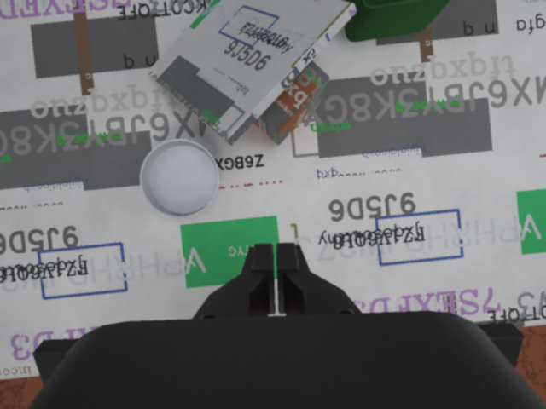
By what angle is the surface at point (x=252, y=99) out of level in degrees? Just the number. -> 40
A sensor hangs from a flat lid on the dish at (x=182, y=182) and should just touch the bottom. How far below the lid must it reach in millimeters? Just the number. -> 11
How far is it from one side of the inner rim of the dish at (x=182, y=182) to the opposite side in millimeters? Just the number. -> 55
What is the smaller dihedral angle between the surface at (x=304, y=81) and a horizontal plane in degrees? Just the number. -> 0
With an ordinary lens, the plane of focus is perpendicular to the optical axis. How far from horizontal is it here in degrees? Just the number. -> 1
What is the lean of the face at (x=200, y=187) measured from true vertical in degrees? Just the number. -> 90
